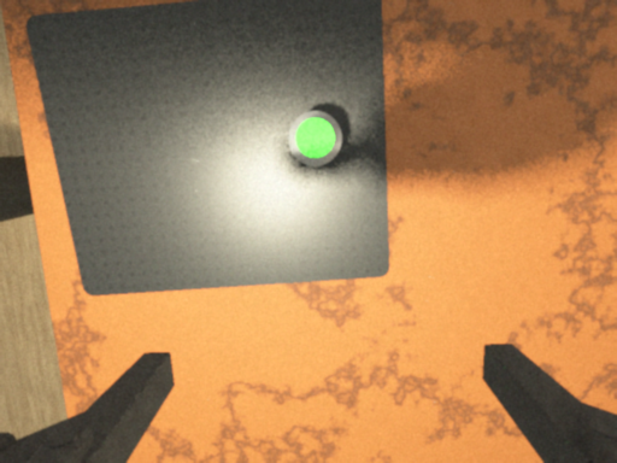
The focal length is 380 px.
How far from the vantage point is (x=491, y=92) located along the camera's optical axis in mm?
384

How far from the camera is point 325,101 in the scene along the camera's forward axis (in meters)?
0.388

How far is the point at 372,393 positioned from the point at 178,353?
240 mm

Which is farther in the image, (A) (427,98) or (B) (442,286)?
(B) (442,286)

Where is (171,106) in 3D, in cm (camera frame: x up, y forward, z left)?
(12.9, 39.1, 14.2)

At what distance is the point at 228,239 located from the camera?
0.422 metres

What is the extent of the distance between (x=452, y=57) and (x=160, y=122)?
305mm

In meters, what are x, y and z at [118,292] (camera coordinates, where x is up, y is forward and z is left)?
(-0.070, 0.438, 0.220)

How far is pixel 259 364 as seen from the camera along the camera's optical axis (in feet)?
1.496

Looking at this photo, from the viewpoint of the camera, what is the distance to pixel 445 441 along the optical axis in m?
0.476

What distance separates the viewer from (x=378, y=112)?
389 millimetres

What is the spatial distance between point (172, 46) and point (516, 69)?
345 mm

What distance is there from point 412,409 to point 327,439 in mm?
114

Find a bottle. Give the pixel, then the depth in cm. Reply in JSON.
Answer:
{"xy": [315, 138], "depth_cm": 29.3}

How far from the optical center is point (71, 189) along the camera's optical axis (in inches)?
16.22

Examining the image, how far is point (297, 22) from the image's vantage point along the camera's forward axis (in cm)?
37.2

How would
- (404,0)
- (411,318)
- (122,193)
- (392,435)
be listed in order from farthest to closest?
1. (392,435)
2. (411,318)
3. (122,193)
4. (404,0)

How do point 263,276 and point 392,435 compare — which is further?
point 392,435
